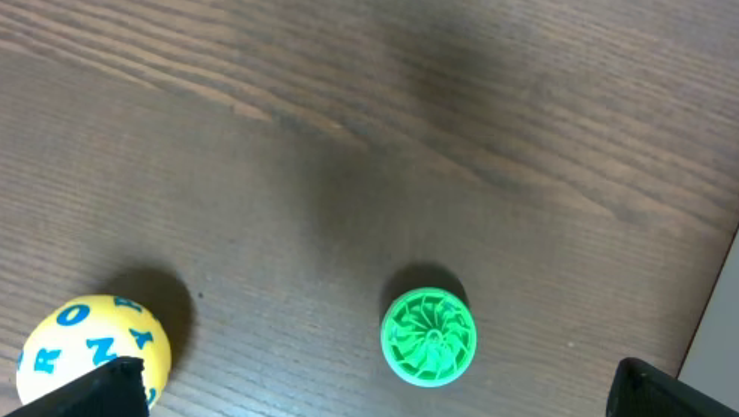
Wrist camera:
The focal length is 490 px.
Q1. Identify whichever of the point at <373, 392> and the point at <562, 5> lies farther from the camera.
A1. The point at <562, 5>.

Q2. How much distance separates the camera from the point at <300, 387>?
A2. 27.4 centimetres.

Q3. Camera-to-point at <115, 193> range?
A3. 28.8 centimetres.

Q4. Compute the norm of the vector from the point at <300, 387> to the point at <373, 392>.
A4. 4.2 centimetres.

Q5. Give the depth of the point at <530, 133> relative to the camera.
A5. 31.2 centimetres.

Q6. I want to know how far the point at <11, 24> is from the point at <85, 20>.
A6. 4.6 centimetres.

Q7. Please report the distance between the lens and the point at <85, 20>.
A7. 30.9 centimetres.

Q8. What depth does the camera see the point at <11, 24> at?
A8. 30.5 centimetres.

